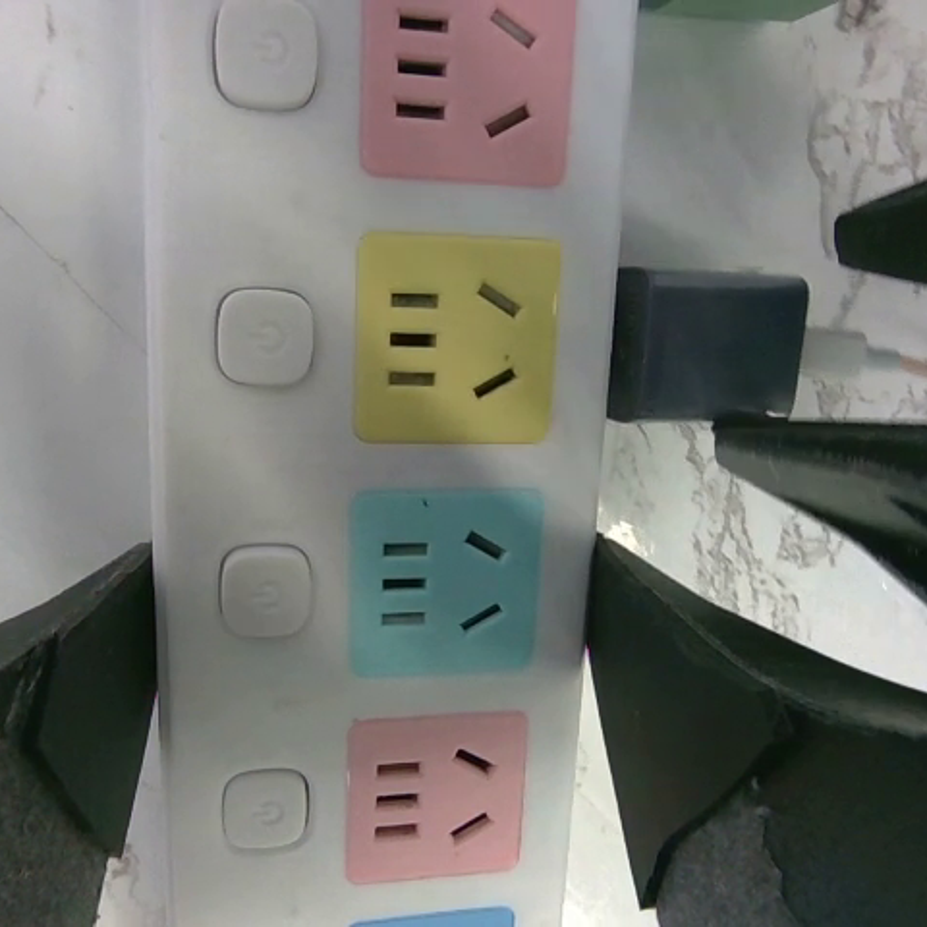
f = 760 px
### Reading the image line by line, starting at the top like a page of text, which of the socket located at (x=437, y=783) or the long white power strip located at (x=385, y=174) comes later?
the socket

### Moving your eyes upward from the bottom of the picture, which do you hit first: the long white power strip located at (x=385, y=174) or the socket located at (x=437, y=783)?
the socket

